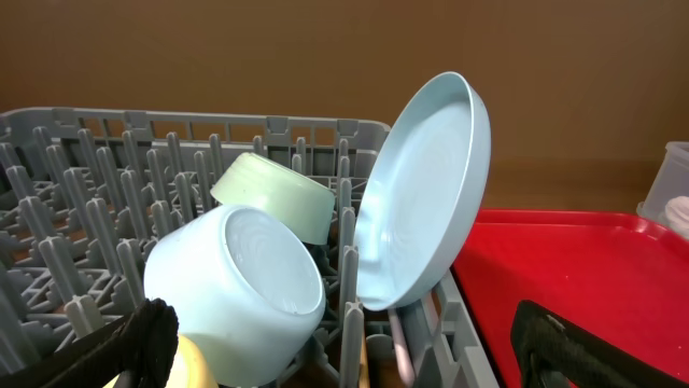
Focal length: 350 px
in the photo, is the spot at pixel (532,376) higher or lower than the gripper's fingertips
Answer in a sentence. In the photo, the spot at pixel (532,376) appears lower than the gripper's fingertips.
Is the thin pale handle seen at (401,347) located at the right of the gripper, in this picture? yep
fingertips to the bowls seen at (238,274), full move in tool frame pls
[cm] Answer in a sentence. It's 5.6 centimetres to the left, 4.6 centimetres down and 7.5 centimetres forward.
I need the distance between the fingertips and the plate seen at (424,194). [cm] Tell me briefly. 19.7 centimetres away.
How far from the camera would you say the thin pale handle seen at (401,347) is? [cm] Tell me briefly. Somewhere near 24.7 centimetres.
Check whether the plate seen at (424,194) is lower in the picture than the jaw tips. Nope.
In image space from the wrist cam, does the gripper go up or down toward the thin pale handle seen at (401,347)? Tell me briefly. The answer is down.
